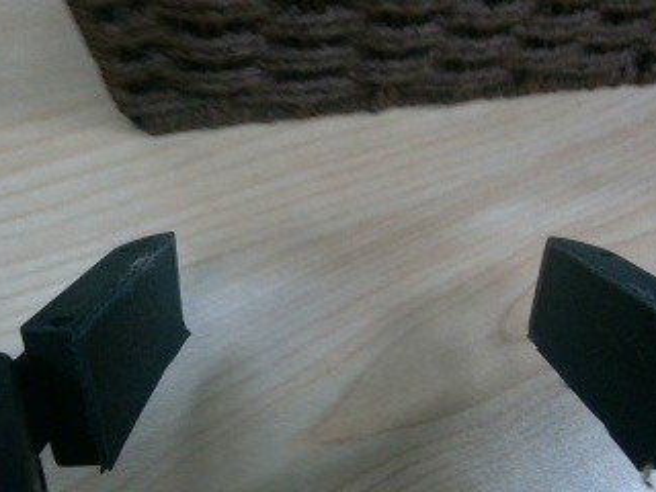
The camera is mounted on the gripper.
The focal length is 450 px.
- closest to cam between point [611, 314] and point [394, 89]?
Options: point [611, 314] | point [394, 89]
- point [611, 314]
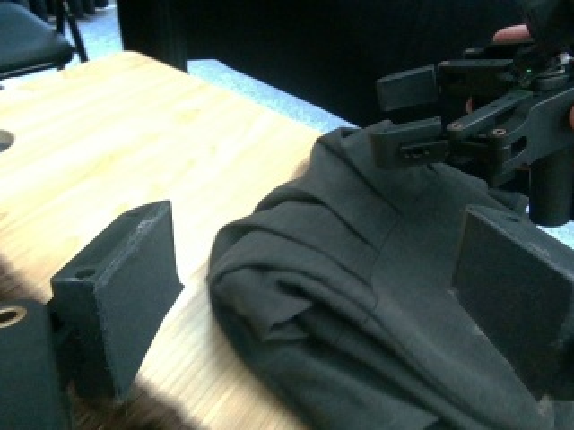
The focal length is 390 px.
- closest to cam between point [515, 45] and point [250, 185]?
Options: point [515, 45] | point [250, 185]
- point [515, 45]
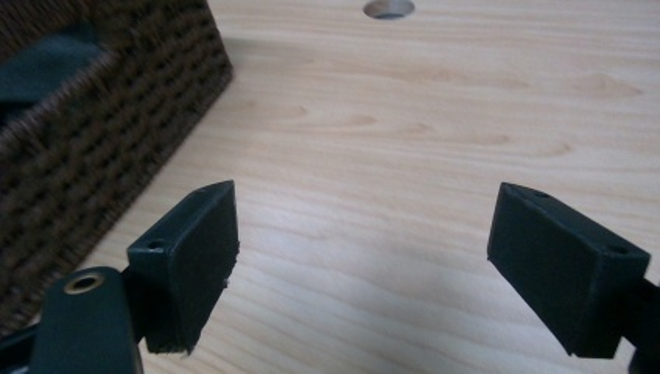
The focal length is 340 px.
- closest to cam between point [425, 208] and point [620, 289]?
Options: point [620, 289] | point [425, 208]
- point [620, 289]
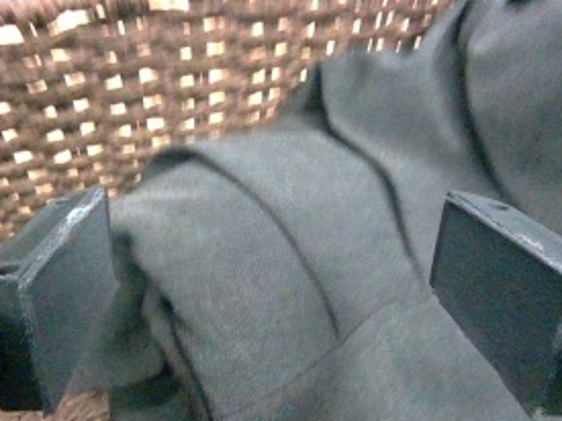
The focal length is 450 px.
- closest to cam between point [31, 330] and point [481, 99]?
Options: point [481, 99] | point [31, 330]
- point [31, 330]
